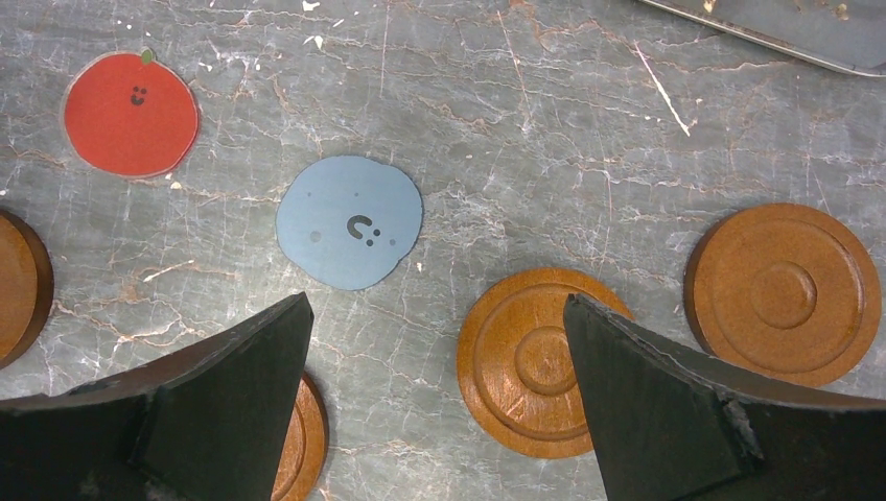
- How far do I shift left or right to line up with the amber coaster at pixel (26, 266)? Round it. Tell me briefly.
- Should be 25 cm left.
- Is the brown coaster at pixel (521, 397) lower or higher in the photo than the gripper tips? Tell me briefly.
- In the photo, the brown coaster at pixel (521, 397) appears lower than the gripper tips.
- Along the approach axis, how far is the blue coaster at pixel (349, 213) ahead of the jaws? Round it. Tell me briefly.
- Estimated 11 cm.
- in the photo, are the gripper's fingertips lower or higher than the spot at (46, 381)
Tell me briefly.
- In the photo, the gripper's fingertips appear higher than the spot at (46, 381).
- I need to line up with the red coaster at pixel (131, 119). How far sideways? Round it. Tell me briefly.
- Roughly 20 cm left for the red coaster at pixel (131, 119).
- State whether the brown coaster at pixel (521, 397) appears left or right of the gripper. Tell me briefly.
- Right.
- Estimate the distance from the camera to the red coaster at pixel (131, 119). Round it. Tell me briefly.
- Somewhere near 29 cm.
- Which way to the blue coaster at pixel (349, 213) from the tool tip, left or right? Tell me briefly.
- My answer: left.
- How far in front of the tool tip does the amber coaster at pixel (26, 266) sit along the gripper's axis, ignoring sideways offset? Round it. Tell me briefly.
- 8 cm in the pointing direction.
